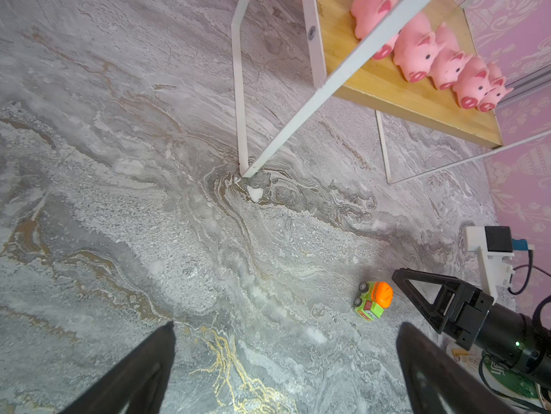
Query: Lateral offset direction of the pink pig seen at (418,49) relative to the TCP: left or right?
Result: right
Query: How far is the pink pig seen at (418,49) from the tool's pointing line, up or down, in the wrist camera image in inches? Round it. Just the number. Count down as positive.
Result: -4
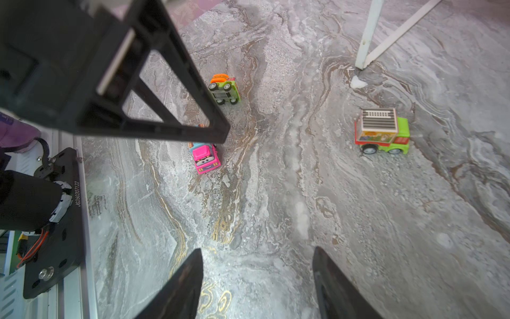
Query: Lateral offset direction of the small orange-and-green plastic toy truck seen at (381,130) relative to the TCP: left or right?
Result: right
